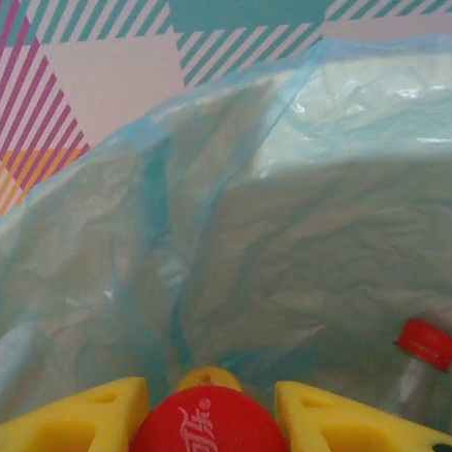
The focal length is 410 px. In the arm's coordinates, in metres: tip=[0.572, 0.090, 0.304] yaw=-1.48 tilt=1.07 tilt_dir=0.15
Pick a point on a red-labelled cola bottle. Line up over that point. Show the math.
Red-labelled cola bottle: at (208, 446)
Where the gripper would land: (212, 402)
Gap right in the picture ≈ 0.001 m
Gap up in the picture ≈ -0.012 m
Picture right, in the arm's axes = (cos(yaw), sin(yaw)) = (cos(-1.48), sin(-1.48)) = (0.091, -0.996)
Picture up, in the arm's axes = (-sin(yaw), cos(yaw)) = (0.996, 0.091)
Move = gap right × picture right + gap up × picture up = 0.001 × (0.091, -0.996) + (-0.012) × (0.996, 0.091) = (-0.012, -0.002) m
Target = tip + move = (0.572, 0.090) + (-0.012, -0.002) = (0.560, 0.088) m
Distance to move = √((-0.012)² + (-0.002)²) = 0.012 m
Already lined up (within 0.02 m)? 0.012 < 0.02, so yes
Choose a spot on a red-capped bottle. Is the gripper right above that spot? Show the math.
Red-capped bottle: at (423, 358)
Where the gripper would land: (212, 402)
Gap right in the picture ≈ 0.104 m
Gap up in the picture ≈ 0.054 m
Picture right, in the arm's axes = (cos(yaw), sin(yaw)) = (cos(-1.48), sin(-1.48)) = (0.091, -0.996)
Picture up, in the arm's axes = (-sin(yaw), cos(yaw)) = (0.996, 0.091)
Move = gap right × picture right + gap up × picture up = 0.104 × (0.091, -0.996) + 0.054 × (0.996, 0.091) = (0.063, -0.099) m
Target = tip + move = (0.572, 0.090) + (0.063, -0.099) = (0.635, -0.009) m
Distance to move = √(0.063² + (-0.099)²) = 0.117 m
Lined up (within 0.02 m)? 0.117 ≥ 0.02, so no
